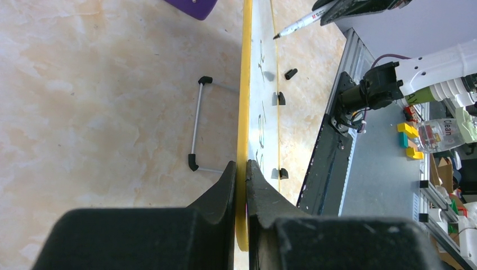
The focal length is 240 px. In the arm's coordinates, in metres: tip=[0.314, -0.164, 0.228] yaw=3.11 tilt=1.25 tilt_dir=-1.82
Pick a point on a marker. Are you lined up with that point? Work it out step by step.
Marker: pixel (313, 17)
Going straight down, the gripper lands at: (153, 191)
Offset right in the image ≈ 0.092 m
Offset up in the image ≈ 0.169 m
Image right, in the arm's axes = (cos(yaw), sin(yaw)) = (cos(3.11), sin(3.11)) = (-1.000, 0.032)
Image up, in the arm's axes = (-sin(yaw), cos(yaw)) = (-0.032, -1.000)
Move = offset right × image right + offset up × image up = 0.092 × (-1.000, 0.032) + 0.169 × (-0.032, -1.000) = (-0.097, -0.166) m
New position = tip + move = (0.314, -0.164) + (-0.097, -0.166) = (0.217, -0.330) m
Distance to move = √((-0.097)² + (-0.166)²) = 0.192 m
Lined up (within 0.02 m)? 0.192 ≥ 0.02, so no
